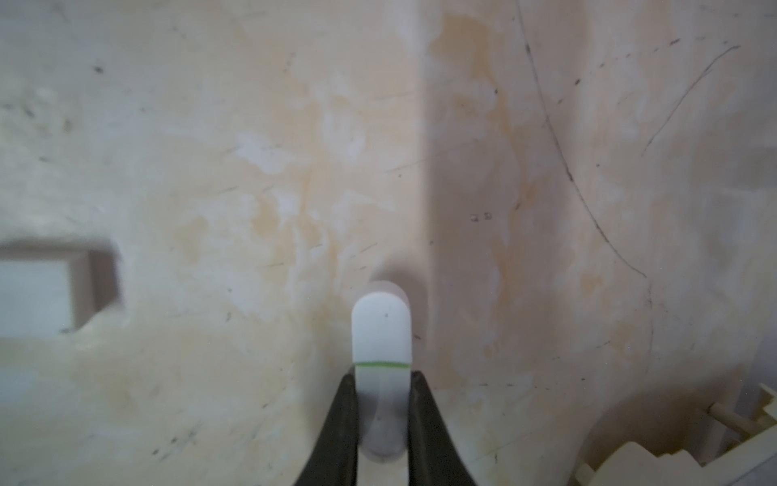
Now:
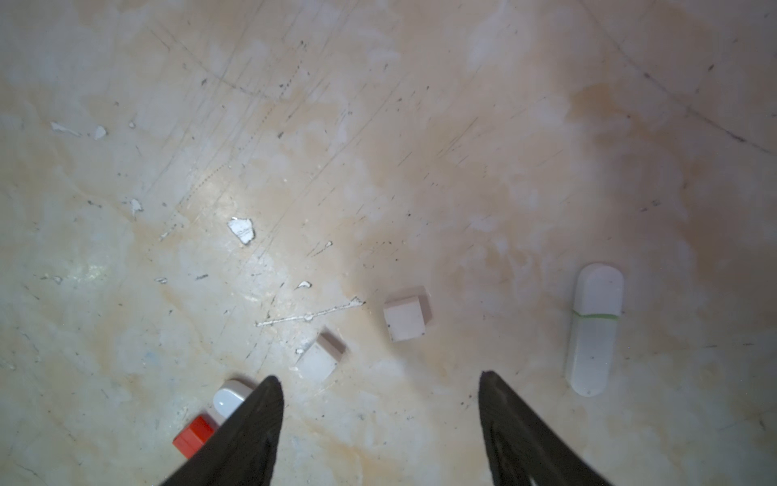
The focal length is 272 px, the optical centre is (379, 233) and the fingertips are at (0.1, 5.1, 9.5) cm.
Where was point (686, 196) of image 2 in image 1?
[514, 218]
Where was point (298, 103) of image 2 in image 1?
out of view
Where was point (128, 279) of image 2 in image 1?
out of view
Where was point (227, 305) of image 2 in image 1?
out of view
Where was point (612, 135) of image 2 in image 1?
[474, 104]
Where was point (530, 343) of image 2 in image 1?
[295, 364]
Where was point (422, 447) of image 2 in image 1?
out of view
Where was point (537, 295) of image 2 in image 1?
[322, 297]
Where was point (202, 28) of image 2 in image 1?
out of view
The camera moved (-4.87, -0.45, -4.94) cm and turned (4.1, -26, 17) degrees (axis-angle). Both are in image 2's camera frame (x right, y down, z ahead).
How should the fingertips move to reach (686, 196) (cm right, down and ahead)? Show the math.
Same point in image 1: (514, 218)
Lens distortion: small
Corrected for the turn = (514, 218) rotated by (-4.1, 26, -17) degrees = (712, 155)
Parallax in y = 155 - 196 = -41 px
Pixels from centre = 155 - 233 = -78 px
Depth = (focal length · move down - pixels from centre · move ahead) / parallax = (272 · (-0.45) - (-78) · (-4.94)) / (-41) = (-122.4 - 385.32) / (-41) = -507.72 / (-41) = 12.4 cm
Right of the camera = (x - centre x) · depth / focal length = (686 - 379) · 12.4 / 272 = 14.0 cm
Down from the camera = (y - centre y) · depth / focal length = (196 - 233) · 12.4 / 272 = -1.7 cm
From the fingertips = (right, down, depth) - fingertips = (14.0, -1.7, 12.4) - (0.1, 5.1, 9.5) = (13.9, -6.8, 2.9) cm
Would closing now pinch that exact spot? no
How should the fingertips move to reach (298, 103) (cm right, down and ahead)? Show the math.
Same point in image 1: out of view, so can't triangulate
Depth ≈ 12.4 cm
Right of the camera ≈ -3.6 cm
Down from the camera ≈ -5.5 cm
From the fingertips = (right, down, depth) - fingertips = (-3.6, -5.5, 12.4) - (0.1, 5.1, 9.5) = (-3.7, -10.6, 2.9) cm
Would closing now pinch that exact spot? no
